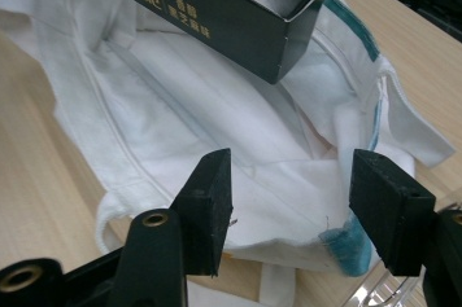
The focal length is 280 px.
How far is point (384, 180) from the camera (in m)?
0.079
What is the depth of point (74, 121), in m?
0.196
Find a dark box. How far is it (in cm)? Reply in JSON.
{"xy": [256, 29], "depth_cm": 14.4}
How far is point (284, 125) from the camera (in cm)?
26.1
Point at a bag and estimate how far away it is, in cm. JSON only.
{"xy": [161, 104], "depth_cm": 23.3}
